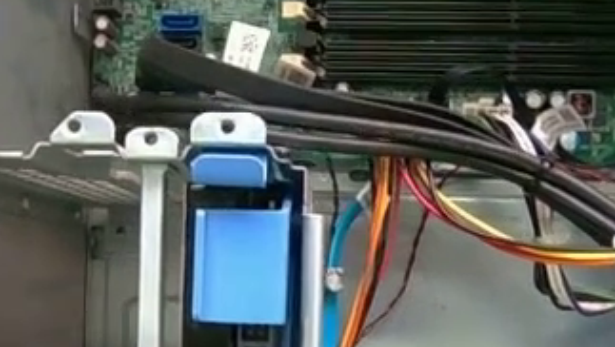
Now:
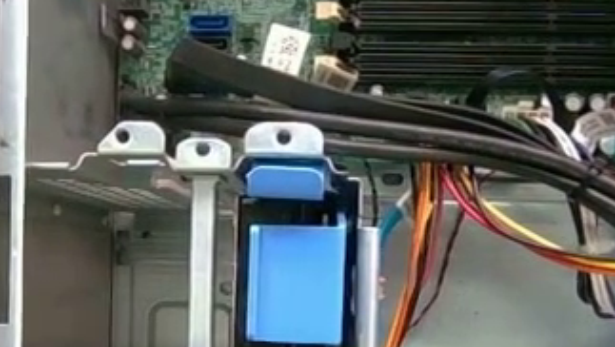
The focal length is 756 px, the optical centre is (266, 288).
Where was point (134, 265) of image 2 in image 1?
[108, 260]
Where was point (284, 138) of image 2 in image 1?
[228, 127]
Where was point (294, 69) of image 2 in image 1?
[254, 65]
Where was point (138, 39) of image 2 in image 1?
[110, 38]
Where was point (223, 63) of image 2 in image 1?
[183, 59]
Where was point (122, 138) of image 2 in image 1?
[74, 127]
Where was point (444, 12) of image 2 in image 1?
[408, 11]
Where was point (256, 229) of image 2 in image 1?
[201, 213]
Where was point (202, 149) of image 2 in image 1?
[151, 138]
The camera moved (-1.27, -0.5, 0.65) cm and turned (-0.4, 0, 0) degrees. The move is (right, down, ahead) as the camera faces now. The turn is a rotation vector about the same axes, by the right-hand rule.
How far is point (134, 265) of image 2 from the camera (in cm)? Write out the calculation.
Same point in image 1: (108, 260)
Lens distortion: small
Without the rotation = (108, 260) rotated by (0.4, 0, 0) degrees = (108, 255)
Disparity in x = 108 − 134 = -26 px
Pixels from centre = 108 − 266 = -158 px
Depth = (focal length × move right − pixels from centre × move ahead) ÷ disparity = (756 × (-1.27) − (-158) × 0.65) ÷ (-26) = (-960.12 − (-102.7)) ÷ (-26) = -857.42 ÷ (-26) = 33.0 cm
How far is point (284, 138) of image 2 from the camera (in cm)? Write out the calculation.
Same point in image 1: (228, 127)
Lens distortion: small
Without the rotation = (228, 127) rotated by (0.4, 0, 0) degrees = (228, 121)
Disparity in x = 228 − 284 = -56 px
Pixels from centre = 228 − 266 = -38 px
Depth = (focal length × move right − pixels from centre × move ahead) ÷ disparity = (756 × (-1.27) − (-38) × 0.65) ÷ (-56) = (-960.12 − (-24.7)) ÷ (-56) = -935.42 ÷ (-56) = 16.7 cm
